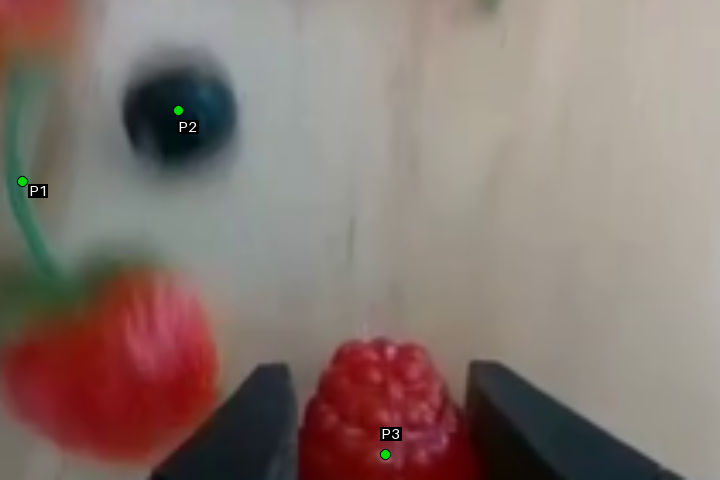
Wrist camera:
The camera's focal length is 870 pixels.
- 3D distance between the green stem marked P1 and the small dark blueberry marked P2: 0.025 metres
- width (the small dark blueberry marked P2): 0.015 metres
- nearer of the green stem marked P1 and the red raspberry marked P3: the red raspberry
